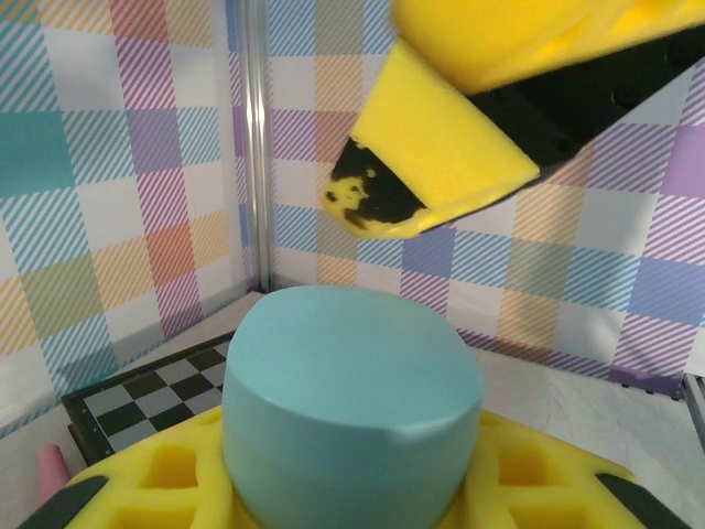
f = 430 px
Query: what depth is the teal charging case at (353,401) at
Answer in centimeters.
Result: 5.1 centimeters
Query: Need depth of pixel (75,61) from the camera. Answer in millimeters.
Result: 510 millimeters
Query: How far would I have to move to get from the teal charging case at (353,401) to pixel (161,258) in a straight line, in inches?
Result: 27.2 inches
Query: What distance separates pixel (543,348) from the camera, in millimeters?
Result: 705 millimeters
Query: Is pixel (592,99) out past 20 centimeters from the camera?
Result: no
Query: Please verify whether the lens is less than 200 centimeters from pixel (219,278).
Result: yes
